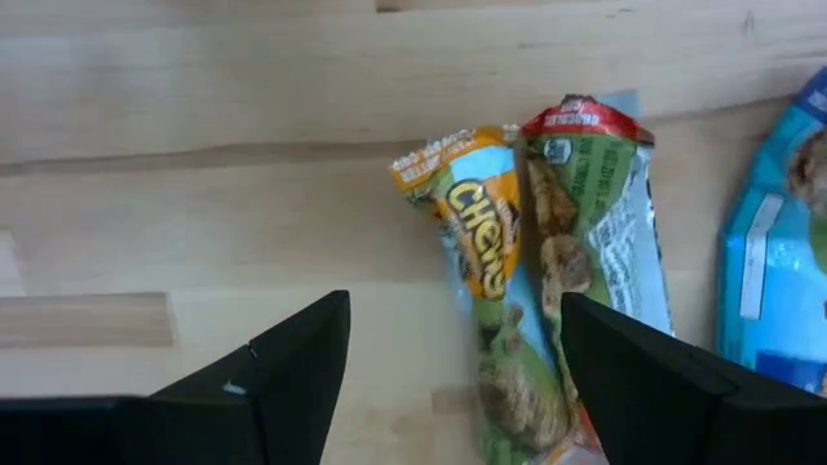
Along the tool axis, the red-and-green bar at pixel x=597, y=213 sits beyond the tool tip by 20 mm.
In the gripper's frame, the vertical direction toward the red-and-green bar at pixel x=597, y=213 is up.
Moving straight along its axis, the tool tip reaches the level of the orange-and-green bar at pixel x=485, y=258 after 14 mm.
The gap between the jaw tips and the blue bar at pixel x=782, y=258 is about 108 mm.
